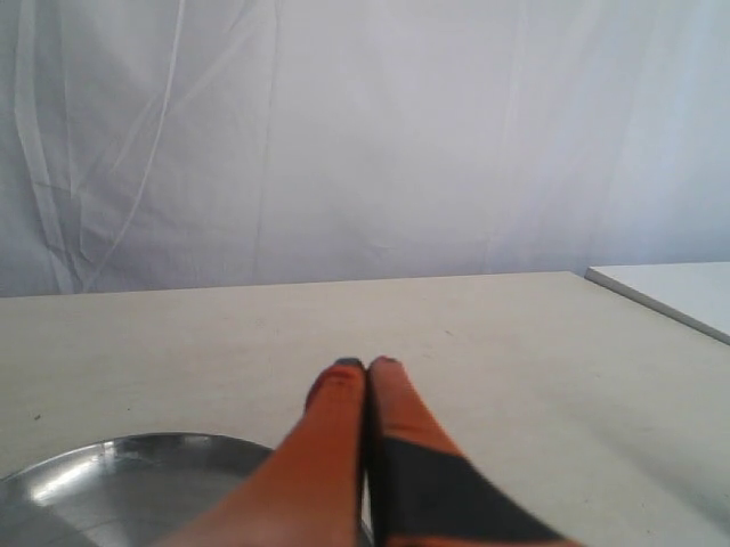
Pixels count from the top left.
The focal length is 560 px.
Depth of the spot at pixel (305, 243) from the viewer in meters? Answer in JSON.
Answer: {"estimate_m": 0.745}
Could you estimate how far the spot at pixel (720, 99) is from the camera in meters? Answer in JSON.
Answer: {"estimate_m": 0.886}
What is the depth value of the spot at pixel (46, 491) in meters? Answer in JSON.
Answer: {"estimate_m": 0.309}
